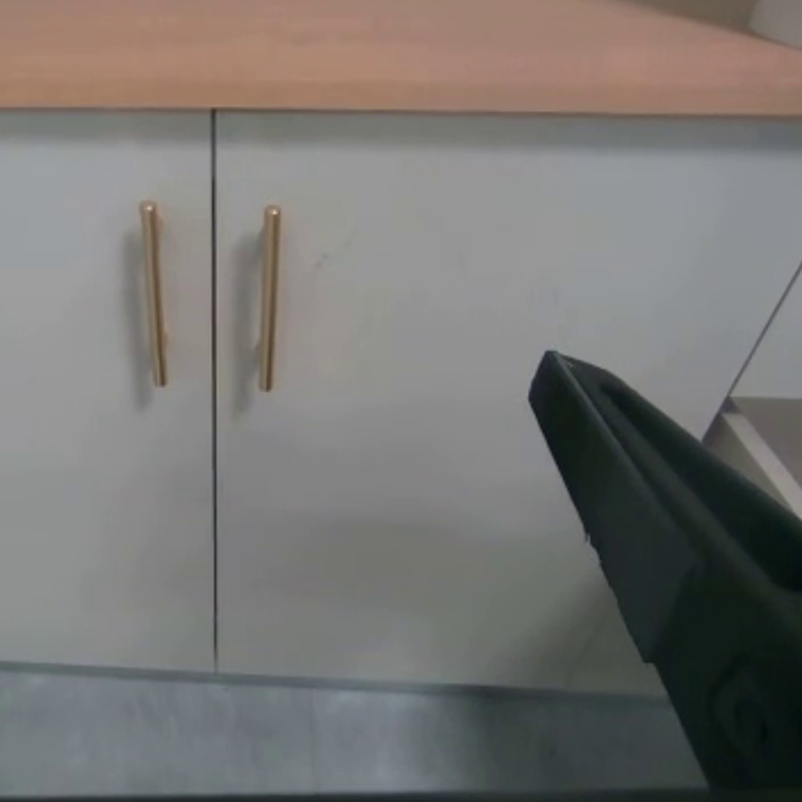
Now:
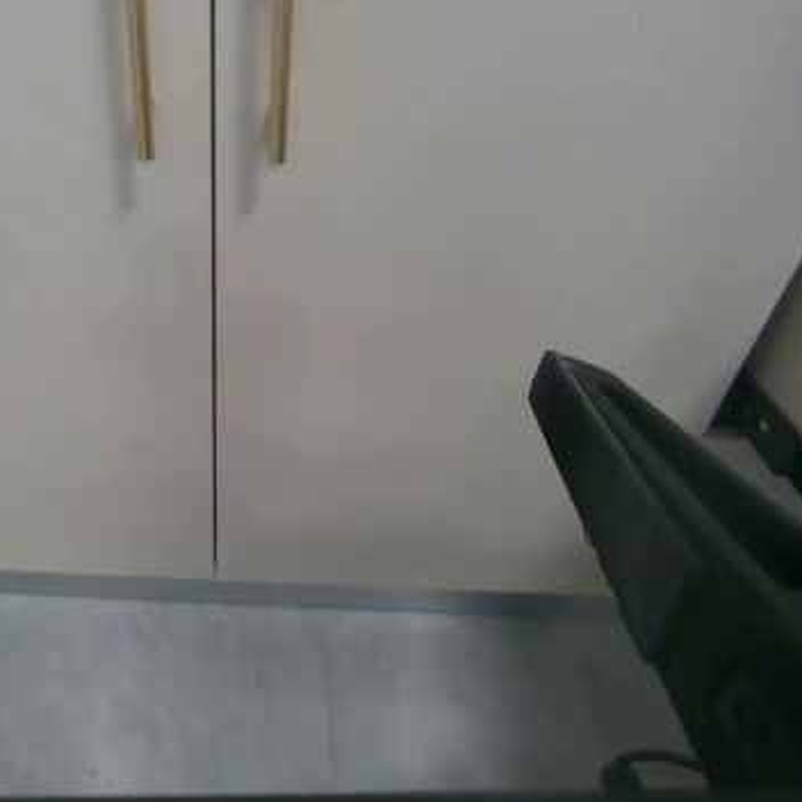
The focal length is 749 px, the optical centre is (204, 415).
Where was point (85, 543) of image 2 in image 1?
[102, 643]
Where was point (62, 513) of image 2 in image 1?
[83, 620]
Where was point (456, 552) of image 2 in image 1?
[425, 653]
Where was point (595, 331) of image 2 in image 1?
[534, 496]
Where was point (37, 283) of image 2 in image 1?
[67, 457]
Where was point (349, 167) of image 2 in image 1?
[326, 381]
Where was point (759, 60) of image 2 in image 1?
[653, 317]
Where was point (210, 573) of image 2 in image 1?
[211, 665]
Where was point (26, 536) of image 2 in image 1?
[51, 637]
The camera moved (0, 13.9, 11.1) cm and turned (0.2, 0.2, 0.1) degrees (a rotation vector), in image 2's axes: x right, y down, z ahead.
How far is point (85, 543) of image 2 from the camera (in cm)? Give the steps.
Match in image 1: (102, 643)
Lens distortion: small
Corrected for the turn = (102, 643) rotated by (-0.2, -0.2, -0.1) degrees = (100, 646)
Shift in y = 646 − 543 = 103 px
Pixels from centre = 646 − 415 = 231 px
Depth = (focal length × move down − pixels from centre × move ahead) / shift = (749 × 13.9 − 231 × 11.1) / 103 = (10411.1 − 2564.1) / 103 = 7847 / 103 = 76.2 cm
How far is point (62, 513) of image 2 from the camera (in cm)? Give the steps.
Match in image 1: (83, 620)
Lens distortion: small
Corrected for the turn = (83, 620) rotated by (-0.2, -0.2, -0.1) degrees = (81, 623)
Shift in y = 623 − 513 = 110 px
Pixels from centre = 623 − 415 = 208 px
Depth = (focal length × move down − pixels from centre × move ahead) / shift = (749 × 13.9 − 208 × 11.1) / 110 = (10411.1 − 2308.8) / 110 = 8102.3 / 110 = 73.7 cm
